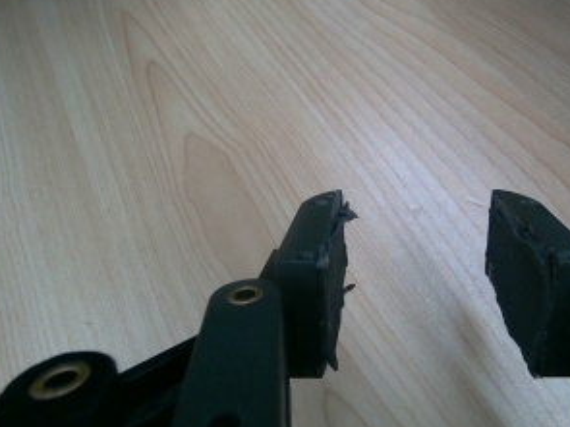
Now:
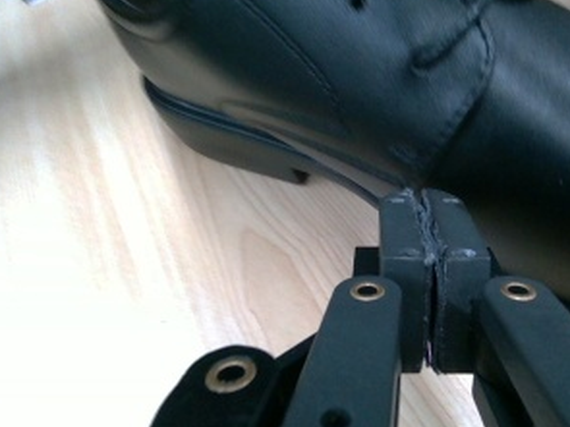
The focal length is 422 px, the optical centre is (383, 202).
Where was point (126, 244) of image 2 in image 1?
[76, 146]
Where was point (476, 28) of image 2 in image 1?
out of view
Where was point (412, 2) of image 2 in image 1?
out of view
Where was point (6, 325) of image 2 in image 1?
out of view
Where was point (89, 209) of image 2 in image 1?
[41, 117]
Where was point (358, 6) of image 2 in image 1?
out of view
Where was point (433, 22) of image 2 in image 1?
out of view
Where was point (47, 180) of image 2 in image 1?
out of view
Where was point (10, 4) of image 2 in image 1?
out of view
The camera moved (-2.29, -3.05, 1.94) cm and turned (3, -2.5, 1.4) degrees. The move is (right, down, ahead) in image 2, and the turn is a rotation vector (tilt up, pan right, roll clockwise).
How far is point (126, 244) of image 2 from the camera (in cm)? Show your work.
Same point in image 1: (76, 146)
Lens distortion: small
Without the rotation = (76, 146) rotated by (-3, 2.5, -1.4) degrees = (104, 177)
Parallax in y = 177 - 244 = -67 px
Pixels from centre = 177 - 202 = -25 px
Depth = (focal length · move down - pixels from centre · move ahead) / parallax = (422 · (-3.05) - (-25) · 1.94) / (-67) = (-1287.1 - (-48.5)) / (-67) = -1238.6 / (-67) = 18.5 cm
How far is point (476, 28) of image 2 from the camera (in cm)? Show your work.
Same point in image 1: out of view, so can't triangulate
Depth ≈ 11.2 cm
